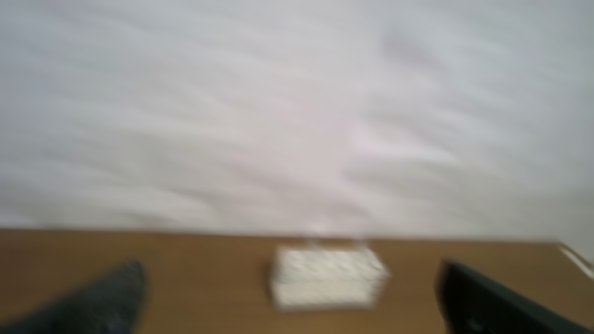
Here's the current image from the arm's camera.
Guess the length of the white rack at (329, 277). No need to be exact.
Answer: Approx. 7 inches.
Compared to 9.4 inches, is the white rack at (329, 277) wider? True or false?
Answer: False.
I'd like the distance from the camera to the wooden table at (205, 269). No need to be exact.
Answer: Approx. 22 inches.
